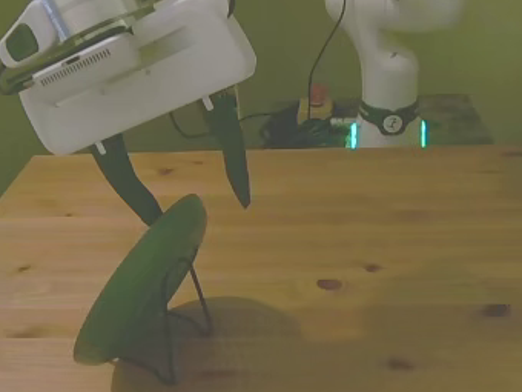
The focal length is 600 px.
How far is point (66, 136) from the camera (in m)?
0.508
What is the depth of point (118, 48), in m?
0.470
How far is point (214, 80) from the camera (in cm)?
46.4
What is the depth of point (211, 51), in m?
0.456
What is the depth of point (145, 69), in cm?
47.2
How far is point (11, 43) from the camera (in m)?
0.470
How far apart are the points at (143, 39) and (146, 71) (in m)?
0.025
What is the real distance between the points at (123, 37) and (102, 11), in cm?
2.6
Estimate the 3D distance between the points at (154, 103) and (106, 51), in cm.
5.4
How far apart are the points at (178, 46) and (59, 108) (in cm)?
12.2
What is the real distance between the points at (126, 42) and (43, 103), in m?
0.097
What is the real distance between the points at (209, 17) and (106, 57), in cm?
9.5
